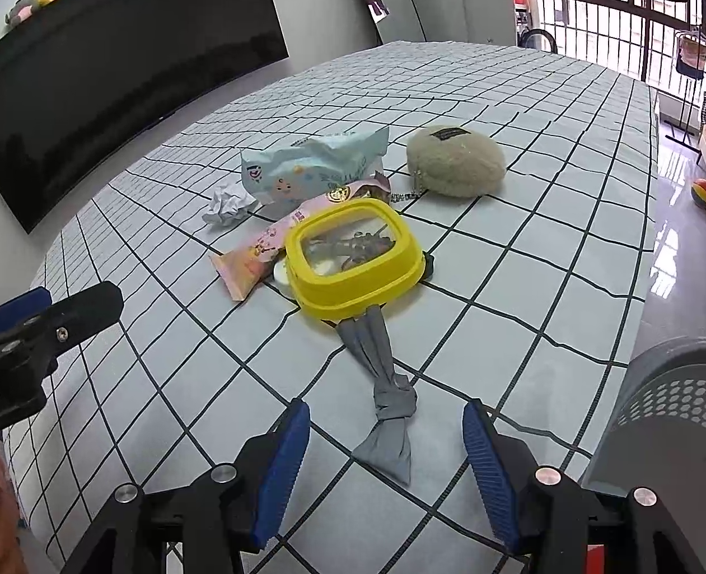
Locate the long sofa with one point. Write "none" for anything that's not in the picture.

none

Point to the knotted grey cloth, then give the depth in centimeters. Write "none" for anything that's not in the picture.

(384, 388), 13.7 centimeters

